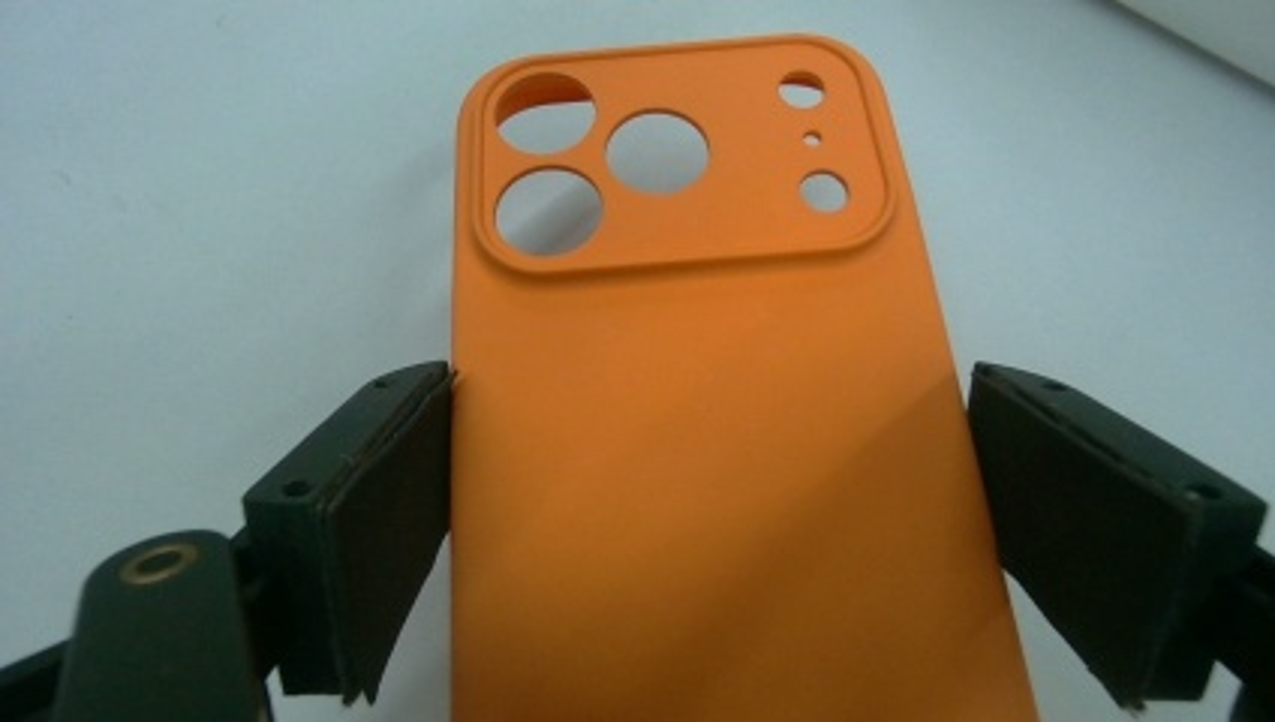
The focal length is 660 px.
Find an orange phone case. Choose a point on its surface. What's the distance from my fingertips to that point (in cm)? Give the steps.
Where the fingertips would meet: at (693, 404), depth ≈ 11.4 cm
Orange phone case: at (723, 549), depth ≈ 8.0 cm
Forward = object depth - fingertip depth = 8.0 - 11.4 = -3.4 cm
Right of the fingertips ≈ 0.1 cm
Down from the fingertips ≈ 1.5 cm
Distance = √(forward² + right² + down²) = √((-3.4)² + 0.1² + 1.5²) = 3.7 cm
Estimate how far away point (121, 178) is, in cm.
15.4
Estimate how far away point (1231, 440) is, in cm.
13.2
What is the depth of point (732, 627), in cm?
7.7
